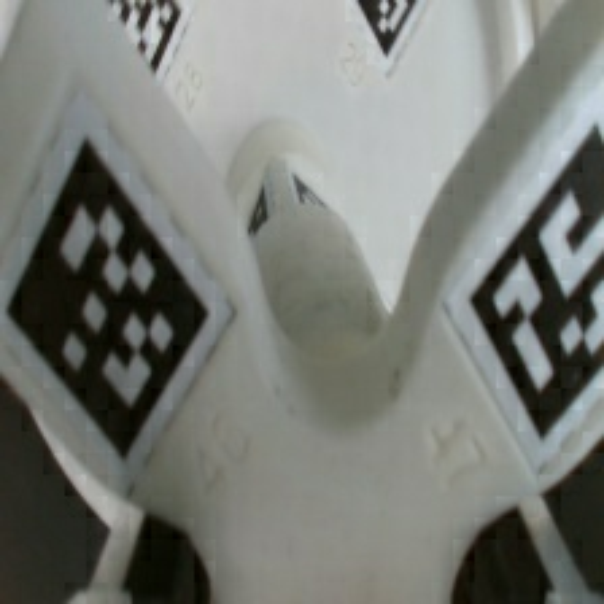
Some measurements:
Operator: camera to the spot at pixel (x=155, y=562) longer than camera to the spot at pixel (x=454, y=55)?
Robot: no
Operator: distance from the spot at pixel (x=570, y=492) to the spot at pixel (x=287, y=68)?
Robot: 20.8 centimeters
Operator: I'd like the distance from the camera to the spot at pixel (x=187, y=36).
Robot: 15.3 centimeters
